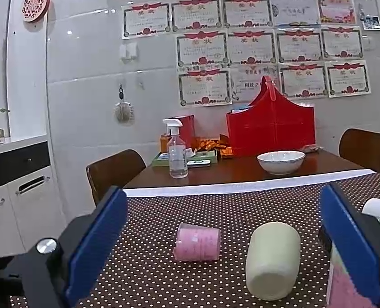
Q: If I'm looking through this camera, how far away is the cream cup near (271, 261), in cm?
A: 32.0 cm
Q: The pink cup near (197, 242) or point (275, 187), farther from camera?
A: point (275, 187)
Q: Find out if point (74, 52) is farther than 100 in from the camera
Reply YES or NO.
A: NO
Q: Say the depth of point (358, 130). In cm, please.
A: 115.5 cm
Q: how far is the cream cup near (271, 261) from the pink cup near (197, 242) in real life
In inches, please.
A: 5.8 in
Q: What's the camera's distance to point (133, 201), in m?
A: 0.791 m
